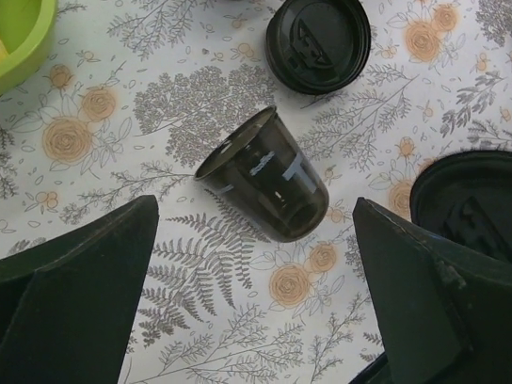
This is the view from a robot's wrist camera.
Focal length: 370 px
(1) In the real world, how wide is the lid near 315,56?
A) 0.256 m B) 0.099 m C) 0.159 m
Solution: B
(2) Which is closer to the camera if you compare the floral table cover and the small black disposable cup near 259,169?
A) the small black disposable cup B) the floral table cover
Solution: A
